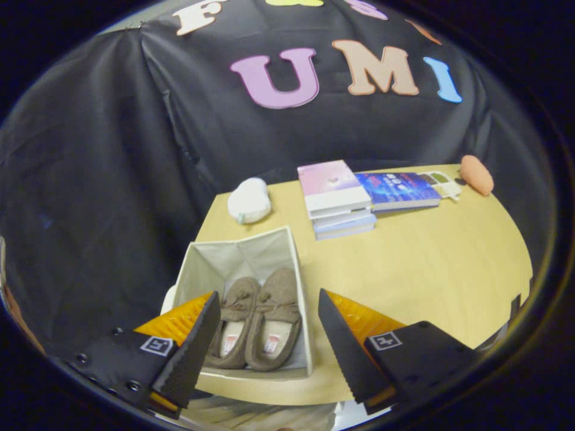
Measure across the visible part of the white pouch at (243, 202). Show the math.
Actual size: about 13.2 cm
Edges: (228, 207), (269, 195)
Size in pixels = sqrt((269 - 228)^2 + (207 - 195)^2) = 43 px
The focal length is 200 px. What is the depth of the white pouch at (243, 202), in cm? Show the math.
Distance = focal length * actual size / size in pixels = 200 * 13.2 / 43 = 61.4 cm
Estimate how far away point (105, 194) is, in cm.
41.5
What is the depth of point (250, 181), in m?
0.669
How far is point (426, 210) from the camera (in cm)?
46.2
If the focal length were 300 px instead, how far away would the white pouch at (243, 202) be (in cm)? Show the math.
Distance = focal length * actual size / size in pixels = 300 * 13.2 / 43 = 92.1 cm
